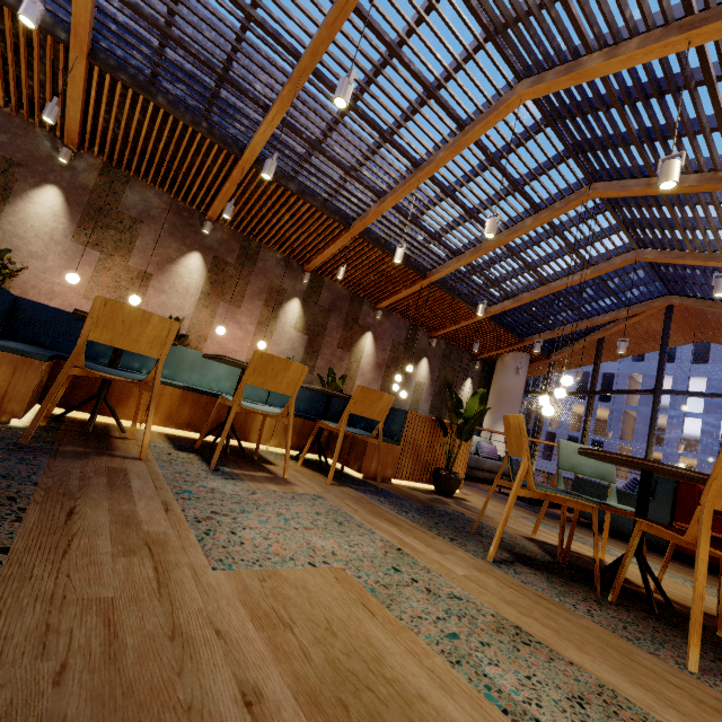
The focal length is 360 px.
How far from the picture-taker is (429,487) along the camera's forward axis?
4.30m

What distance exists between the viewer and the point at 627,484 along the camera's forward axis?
15.5 feet

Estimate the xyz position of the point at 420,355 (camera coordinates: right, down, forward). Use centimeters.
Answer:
(211, -18, 1286)

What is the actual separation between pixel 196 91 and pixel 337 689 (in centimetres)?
848

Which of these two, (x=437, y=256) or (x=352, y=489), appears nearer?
(x=352, y=489)

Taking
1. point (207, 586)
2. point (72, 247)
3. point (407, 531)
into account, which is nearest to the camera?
point (207, 586)

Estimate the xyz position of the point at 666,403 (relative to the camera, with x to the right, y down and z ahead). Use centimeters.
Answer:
(2964, 411, 3506)

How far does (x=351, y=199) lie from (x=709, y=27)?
222 inches

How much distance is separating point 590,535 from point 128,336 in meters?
4.86

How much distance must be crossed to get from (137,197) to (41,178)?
1.54m

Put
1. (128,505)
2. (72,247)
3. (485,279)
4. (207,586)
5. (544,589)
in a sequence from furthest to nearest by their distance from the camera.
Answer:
1. (485,279)
2. (72,247)
3. (544,589)
4. (128,505)
5. (207,586)

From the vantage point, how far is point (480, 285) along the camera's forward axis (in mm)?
10414

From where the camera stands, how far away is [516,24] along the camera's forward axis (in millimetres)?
4785

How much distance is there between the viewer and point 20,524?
1.09 meters

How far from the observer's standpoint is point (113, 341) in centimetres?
212

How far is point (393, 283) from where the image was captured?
34.8ft

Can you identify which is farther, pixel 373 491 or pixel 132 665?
pixel 373 491

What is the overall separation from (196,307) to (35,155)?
12.5 feet

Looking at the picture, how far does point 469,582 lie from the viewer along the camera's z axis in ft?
5.31

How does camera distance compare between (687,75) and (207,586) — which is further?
(687,75)

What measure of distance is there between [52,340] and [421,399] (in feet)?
36.4

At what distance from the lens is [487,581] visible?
170cm

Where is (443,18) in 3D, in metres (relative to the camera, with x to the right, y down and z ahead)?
(1.12, -4.64, 4.89)
